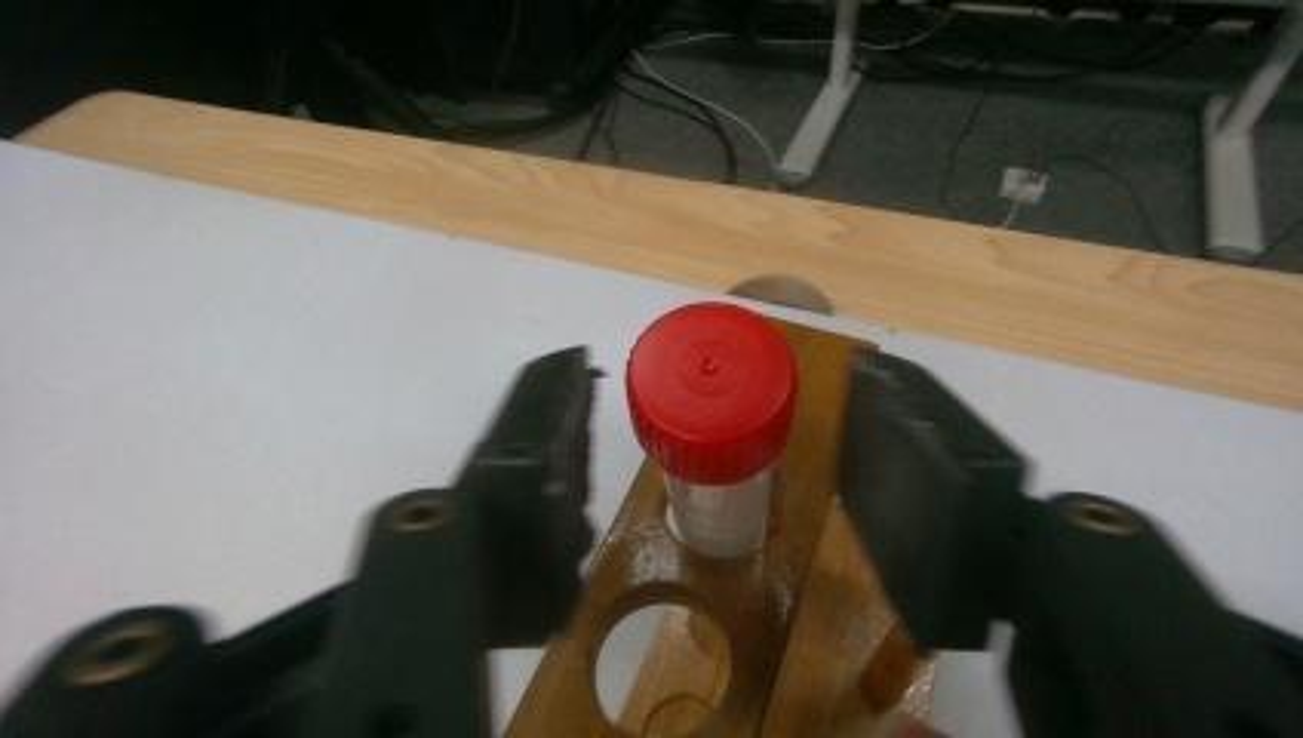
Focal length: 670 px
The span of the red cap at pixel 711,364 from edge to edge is 2 cm.
